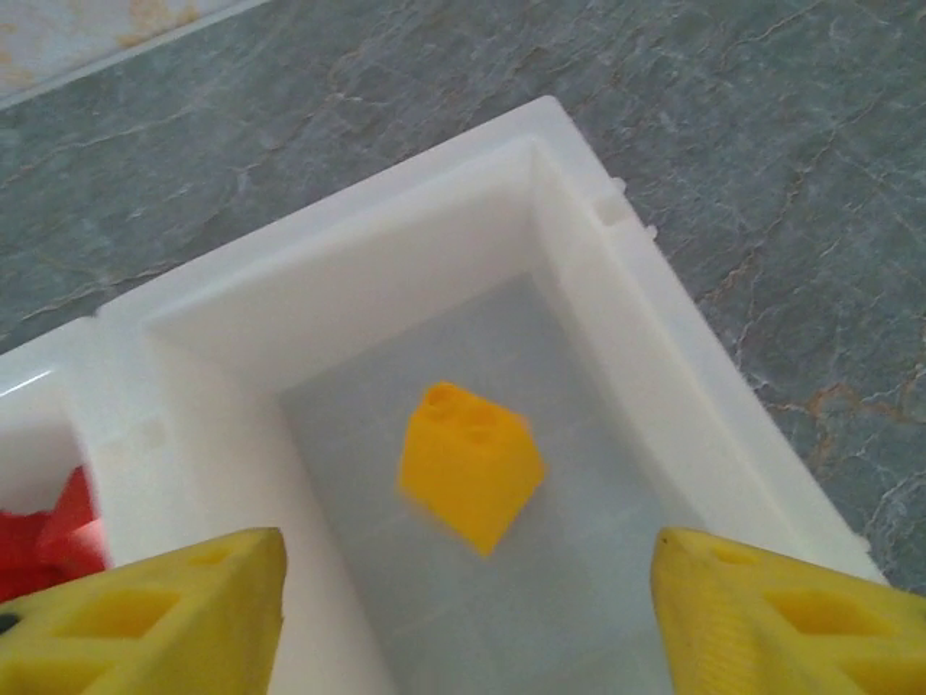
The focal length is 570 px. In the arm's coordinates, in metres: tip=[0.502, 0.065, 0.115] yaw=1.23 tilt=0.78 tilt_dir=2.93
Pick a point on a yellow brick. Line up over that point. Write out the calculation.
Yellow brick: at (470, 456)
Spot straight below the gripper: (506, 542)
Offset right in the image ~ -0.007 m
Offset up in the image ~ 0.022 m
Image right, in the arm's axes = (cos(yaw), sin(yaw)) = (cos(1.23), sin(1.23)) = (0.334, 0.942)
Image up, in the arm's axes = (-sin(yaw), cos(yaw)) = (-0.942, 0.334)
Move = offset right * image right + offset up * image up = -0.007 * (0.334, 0.942) + 0.022 * (-0.942, 0.334) = (-0.023, 0.001) m
Goal = tip + move = (0.502, 0.065) + (-0.023, 0.001) = (0.479, 0.066) m
Length of the move = sqrt((-0.023)**2 + 0.001**2) = 0.023 m
Lined up already (within 0.02 m)? 0.023 >= 0.02, so no
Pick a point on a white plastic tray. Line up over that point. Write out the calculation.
White plastic tray: at (204, 354)
Spot straight below the gripper: (506, 542)
Offset right in the image ~ -0.071 m
Offset up in the image ~ 0.046 m
Image right, in the arm's axes = (cos(yaw), sin(yaw)) = (cos(1.23), sin(1.23)) = (0.334, 0.942)
Image up, in the arm's axes = (-sin(yaw), cos(yaw)) = (-0.942, 0.334)
Move = offset right * image right + offset up * image up = -0.071 * (0.334, 0.942) + 0.046 * (-0.942, 0.334) = (-0.067, -0.052) m
Goal = tip + move = (0.502, 0.065) + (-0.067, -0.052) = (0.435, 0.013) m
Length of the move = sqrt((-0.067)**2 + (-0.052)**2) = 0.085 m
Lined up already (within 0.02 m)? 0.085 >= 0.02, so no
